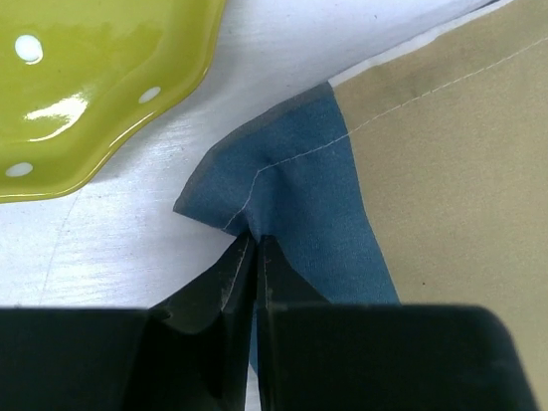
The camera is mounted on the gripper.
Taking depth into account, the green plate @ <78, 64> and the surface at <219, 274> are 8cm apart.
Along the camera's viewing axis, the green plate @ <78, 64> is 12cm out.
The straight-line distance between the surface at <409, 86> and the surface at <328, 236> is 6cm.
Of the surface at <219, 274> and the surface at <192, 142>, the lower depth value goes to the surface at <219, 274>.
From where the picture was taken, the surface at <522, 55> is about 14cm away.
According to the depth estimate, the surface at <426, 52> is 13cm from the camera.
